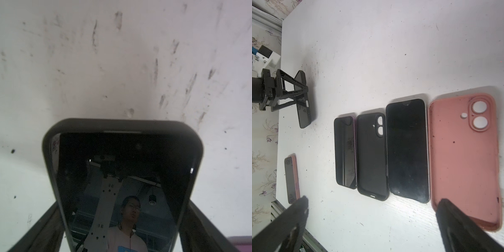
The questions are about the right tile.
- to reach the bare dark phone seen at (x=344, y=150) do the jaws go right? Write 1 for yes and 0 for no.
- 0
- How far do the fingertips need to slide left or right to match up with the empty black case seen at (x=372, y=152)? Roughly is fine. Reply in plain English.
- 5 millimetres to the right.
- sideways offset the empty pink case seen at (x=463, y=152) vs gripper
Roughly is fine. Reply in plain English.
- It comes to 122 millimetres to the right.
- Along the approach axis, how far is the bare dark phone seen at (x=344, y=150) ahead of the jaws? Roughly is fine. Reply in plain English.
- 199 millimetres.
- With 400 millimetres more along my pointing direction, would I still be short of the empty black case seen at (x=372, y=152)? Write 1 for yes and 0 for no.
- 0
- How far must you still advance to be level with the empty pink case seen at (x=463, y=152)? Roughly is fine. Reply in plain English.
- That'd be 86 millimetres.
